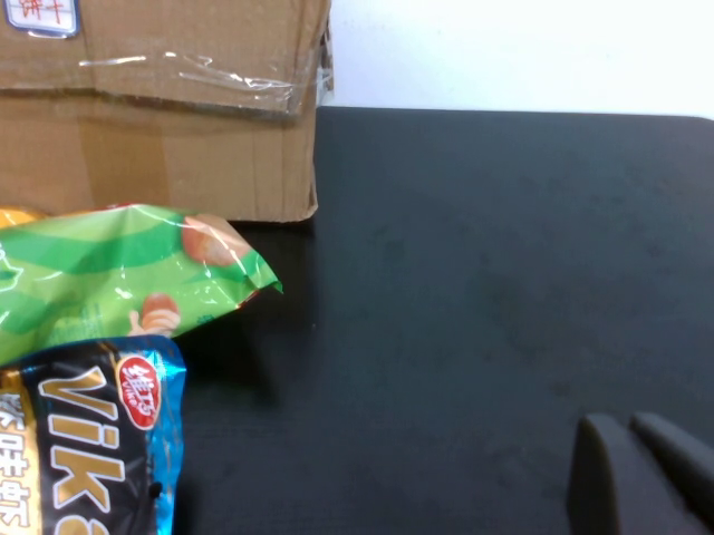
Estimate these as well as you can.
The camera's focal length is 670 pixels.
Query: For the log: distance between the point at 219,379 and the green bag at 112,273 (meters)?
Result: 0.086 meters
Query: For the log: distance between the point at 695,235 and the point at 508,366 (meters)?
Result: 0.237 meters
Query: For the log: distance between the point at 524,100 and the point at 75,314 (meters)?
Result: 0.478 meters
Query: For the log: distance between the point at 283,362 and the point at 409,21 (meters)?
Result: 0.346 meters
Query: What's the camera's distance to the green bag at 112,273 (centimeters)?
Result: 36.9 centimeters
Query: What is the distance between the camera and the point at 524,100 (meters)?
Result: 0.664 meters
